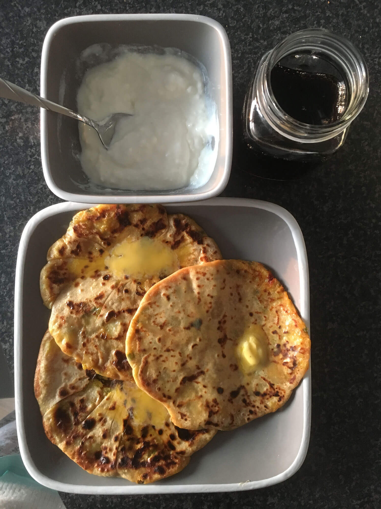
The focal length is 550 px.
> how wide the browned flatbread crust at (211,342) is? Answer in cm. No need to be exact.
Maybe 15 cm.
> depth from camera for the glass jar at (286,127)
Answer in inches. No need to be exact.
That's 15 in.
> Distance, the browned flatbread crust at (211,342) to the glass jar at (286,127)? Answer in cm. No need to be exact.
Around 18 cm.
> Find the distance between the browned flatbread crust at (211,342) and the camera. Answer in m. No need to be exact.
Around 0.45 m.
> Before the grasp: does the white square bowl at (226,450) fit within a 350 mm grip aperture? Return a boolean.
True
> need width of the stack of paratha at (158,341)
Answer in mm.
About 224 mm.
